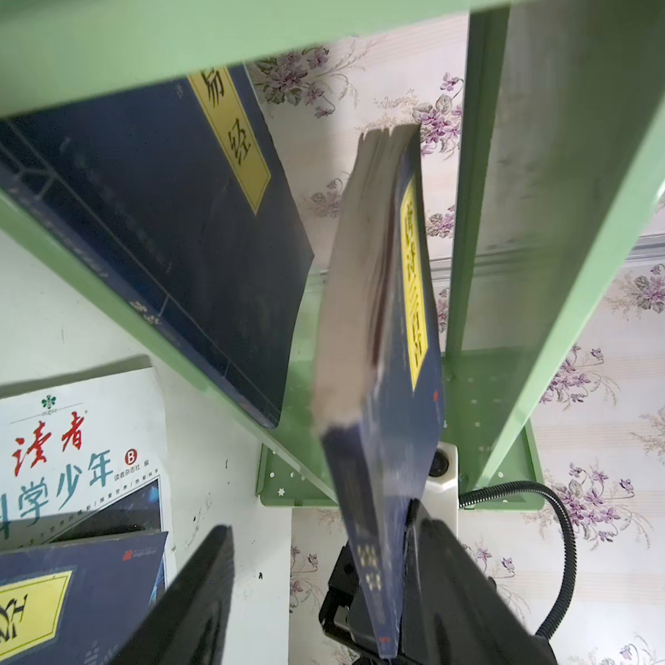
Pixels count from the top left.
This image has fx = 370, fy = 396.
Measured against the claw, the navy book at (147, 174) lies left.
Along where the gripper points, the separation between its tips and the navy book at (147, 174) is 2.8 inches.
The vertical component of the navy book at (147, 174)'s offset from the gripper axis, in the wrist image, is 2.9 inches up.
